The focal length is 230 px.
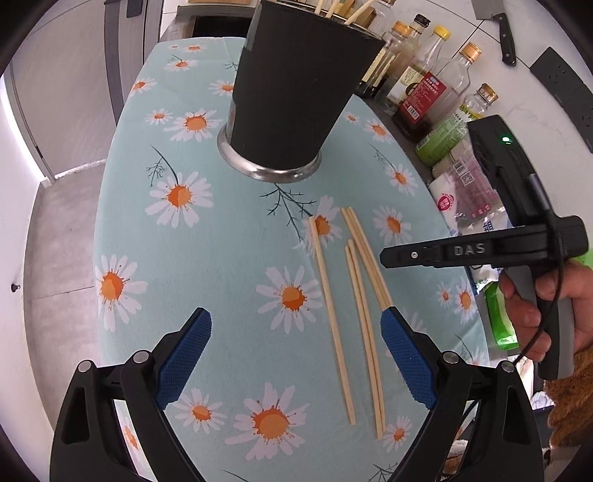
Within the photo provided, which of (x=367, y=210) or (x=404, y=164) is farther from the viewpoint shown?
(x=404, y=164)

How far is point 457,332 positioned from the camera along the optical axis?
23.3 centimetres

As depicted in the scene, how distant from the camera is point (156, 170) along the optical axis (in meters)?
0.18

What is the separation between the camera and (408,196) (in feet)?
0.97

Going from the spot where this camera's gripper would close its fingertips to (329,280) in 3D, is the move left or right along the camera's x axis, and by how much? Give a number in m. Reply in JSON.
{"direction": "right", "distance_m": 0.028}

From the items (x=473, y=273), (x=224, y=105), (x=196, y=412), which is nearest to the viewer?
(x=196, y=412)

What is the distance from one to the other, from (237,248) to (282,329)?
7.4 cm

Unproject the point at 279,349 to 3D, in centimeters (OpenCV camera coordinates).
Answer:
(-1.4, 7.7, 16.2)

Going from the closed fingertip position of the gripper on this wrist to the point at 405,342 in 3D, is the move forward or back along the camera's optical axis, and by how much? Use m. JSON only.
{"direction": "back", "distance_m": 0.046}

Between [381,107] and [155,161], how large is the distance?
0.44m

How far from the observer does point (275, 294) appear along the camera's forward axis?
17.9 centimetres

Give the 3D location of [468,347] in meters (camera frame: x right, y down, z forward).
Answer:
(0.236, 0.137, 0.230)

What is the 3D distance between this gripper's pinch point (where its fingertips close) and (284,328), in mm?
49

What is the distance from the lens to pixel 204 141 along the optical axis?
21.5 cm

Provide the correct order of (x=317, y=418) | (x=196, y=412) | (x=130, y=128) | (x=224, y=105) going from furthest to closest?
(x=224, y=105)
(x=130, y=128)
(x=317, y=418)
(x=196, y=412)

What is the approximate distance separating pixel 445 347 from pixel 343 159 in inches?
10.61

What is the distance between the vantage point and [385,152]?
0.32 m

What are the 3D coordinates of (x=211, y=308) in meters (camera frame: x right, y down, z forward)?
(-0.064, 0.045, 0.158)

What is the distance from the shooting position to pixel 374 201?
10.30 inches

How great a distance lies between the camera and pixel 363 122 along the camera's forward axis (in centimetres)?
33.7

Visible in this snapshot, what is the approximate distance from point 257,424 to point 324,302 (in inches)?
4.55

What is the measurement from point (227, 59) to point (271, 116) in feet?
1.02

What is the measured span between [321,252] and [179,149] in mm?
180

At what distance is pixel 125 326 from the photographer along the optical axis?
0.417 ft

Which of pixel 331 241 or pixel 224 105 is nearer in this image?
pixel 331 241

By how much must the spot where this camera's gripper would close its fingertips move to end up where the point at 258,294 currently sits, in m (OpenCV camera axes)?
(-0.031, 0.001, 0.044)

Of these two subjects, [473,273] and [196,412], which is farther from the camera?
[473,273]
